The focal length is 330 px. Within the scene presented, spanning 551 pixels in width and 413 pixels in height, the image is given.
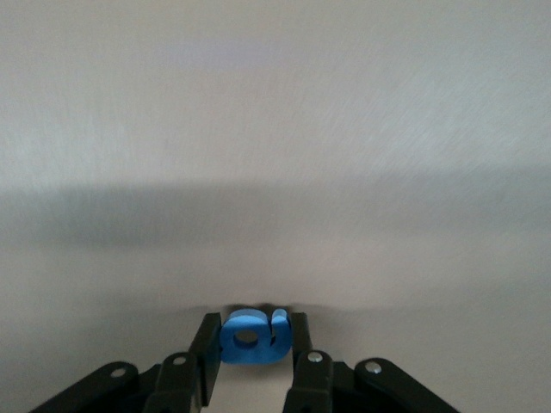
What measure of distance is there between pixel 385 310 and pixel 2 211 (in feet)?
0.64

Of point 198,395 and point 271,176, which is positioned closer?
point 198,395

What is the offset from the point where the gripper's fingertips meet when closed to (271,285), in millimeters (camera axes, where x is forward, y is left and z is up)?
(1, -8, 22)

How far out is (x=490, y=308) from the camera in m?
0.16

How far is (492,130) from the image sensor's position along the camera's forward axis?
0.15 meters

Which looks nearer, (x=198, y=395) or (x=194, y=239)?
(x=198, y=395)

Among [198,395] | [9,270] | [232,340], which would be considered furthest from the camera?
[9,270]

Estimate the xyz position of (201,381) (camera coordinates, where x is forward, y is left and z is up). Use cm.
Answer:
(12.2, 2.8, -6.4)

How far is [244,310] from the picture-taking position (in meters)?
0.15

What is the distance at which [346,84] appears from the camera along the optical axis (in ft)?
0.50

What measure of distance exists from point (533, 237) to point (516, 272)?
1.8 cm

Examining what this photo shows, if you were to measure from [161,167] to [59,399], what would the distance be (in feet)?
0.33

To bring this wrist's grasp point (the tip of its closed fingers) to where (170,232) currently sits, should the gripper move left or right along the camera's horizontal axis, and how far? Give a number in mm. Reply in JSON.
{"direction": "left", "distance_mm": 42}

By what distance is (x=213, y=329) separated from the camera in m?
0.14

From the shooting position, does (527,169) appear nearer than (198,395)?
No

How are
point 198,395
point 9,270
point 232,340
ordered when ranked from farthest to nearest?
1. point 9,270
2. point 232,340
3. point 198,395

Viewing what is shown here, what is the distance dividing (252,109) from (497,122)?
11.4cm

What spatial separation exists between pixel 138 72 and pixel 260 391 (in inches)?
6.64

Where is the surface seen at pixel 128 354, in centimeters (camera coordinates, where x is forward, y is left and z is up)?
(17.0, 7.7, -7.6)

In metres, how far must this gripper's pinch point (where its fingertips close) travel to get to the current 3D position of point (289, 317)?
0.02

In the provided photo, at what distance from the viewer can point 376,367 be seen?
10.7 cm

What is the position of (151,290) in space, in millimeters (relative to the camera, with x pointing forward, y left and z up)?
(166, 63, -41)

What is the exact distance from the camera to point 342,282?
163 millimetres

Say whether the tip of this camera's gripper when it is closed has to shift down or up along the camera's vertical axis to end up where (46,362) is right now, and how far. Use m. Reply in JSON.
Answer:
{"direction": "down", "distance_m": 0.021}

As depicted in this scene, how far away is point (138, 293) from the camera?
167 millimetres

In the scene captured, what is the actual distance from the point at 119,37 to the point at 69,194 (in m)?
0.08

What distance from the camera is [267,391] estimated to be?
0.17m
